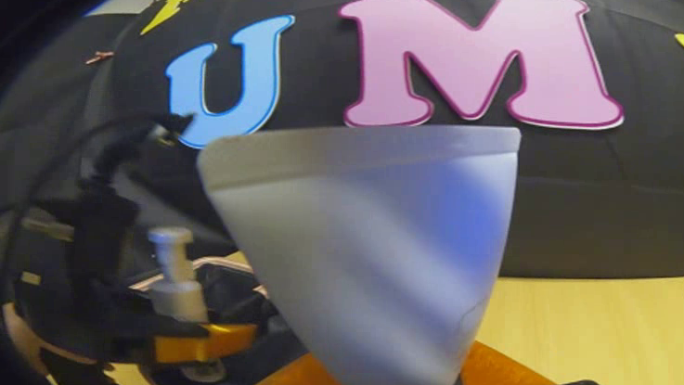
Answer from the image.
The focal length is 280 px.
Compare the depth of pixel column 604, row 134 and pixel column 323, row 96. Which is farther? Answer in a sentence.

Pixel column 323, row 96 is further.

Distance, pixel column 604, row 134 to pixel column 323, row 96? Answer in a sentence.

The distance is about 0.406 meters.

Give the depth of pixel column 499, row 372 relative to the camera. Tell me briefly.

Approximately 0.072 meters.

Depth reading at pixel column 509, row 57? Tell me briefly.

Around 0.268 meters.

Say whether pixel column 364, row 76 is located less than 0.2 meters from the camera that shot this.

No

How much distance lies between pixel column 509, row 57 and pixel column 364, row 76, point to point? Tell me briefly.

Looks like 0.198 meters.

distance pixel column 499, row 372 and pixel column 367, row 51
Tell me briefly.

About 0.413 meters, straight-line.

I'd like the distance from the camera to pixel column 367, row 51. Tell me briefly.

0.346 meters or so.

